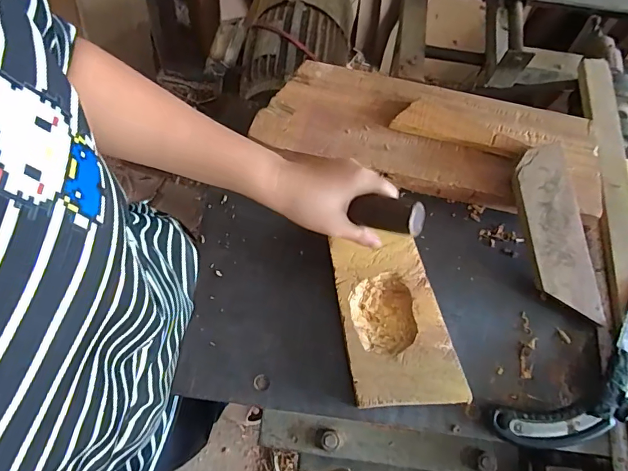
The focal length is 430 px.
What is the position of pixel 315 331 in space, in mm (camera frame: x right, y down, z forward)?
(2, 114, 511)

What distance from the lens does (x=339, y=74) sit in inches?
22.94

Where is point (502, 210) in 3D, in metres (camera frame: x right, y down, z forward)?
(0.247, -0.033, 0.568)

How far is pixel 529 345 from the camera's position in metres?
0.510

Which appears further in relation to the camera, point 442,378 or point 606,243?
point 606,243

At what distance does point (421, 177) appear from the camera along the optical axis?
1.763 ft

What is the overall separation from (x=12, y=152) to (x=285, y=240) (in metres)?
0.389

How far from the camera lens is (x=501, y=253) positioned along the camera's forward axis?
21.69 inches

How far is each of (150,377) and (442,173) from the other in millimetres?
396

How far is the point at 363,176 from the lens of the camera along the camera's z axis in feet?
1.367

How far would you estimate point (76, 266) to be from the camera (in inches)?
7.51

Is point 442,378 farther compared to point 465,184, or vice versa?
point 465,184

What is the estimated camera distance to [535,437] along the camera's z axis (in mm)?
463

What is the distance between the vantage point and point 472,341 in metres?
0.515

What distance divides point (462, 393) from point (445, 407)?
0.101 ft

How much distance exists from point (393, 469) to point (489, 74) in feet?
2.304

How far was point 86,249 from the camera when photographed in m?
0.194

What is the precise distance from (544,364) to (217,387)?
1.254ft

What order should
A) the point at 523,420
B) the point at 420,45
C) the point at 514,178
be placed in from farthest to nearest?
1. the point at 420,45
2. the point at 514,178
3. the point at 523,420

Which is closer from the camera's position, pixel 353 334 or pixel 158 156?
pixel 158 156

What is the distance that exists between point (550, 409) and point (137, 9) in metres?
1.213

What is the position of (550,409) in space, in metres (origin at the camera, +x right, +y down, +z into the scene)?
(0.264, 0.194, 0.484)

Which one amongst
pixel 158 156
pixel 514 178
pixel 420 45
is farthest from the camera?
pixel 420 45
